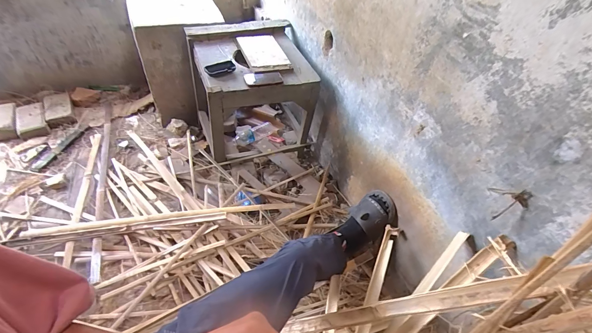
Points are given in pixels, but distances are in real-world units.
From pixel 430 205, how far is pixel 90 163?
130.3cm

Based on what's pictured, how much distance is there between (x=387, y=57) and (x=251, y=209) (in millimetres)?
661

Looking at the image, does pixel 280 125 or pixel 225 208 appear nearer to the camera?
pixel 225 208

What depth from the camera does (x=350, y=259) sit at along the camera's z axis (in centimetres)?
102.6

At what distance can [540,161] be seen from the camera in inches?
21.94

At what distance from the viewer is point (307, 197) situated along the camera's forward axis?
1210 mm

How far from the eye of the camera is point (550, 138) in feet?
1.75

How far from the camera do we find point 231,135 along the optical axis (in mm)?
1484

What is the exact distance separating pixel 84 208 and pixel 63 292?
84.8cm

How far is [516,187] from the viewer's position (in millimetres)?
607

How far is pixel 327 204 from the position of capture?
1190 millimetres

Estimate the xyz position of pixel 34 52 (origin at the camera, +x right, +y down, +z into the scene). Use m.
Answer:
(-1.195, -0.521, 1.337)

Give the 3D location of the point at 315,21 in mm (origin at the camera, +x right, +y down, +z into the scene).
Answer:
(76, -572, 1160)

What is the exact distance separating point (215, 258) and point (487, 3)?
38.36 inches

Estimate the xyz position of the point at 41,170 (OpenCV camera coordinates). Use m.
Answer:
(-1.033, 0.014, 1.190)

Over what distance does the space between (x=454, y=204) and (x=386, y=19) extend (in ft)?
1.76

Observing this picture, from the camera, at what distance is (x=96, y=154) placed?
1.24 metres

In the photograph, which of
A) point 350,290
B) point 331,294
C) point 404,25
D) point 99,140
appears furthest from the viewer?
point 99,140

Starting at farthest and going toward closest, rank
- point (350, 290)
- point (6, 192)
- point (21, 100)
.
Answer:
point (21, 100) > point (6, 192) > point (350, 290)

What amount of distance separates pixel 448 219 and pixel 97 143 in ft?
4.59

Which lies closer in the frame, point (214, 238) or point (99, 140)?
point (214, 238)

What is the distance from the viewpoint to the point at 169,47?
124.6 centimetres
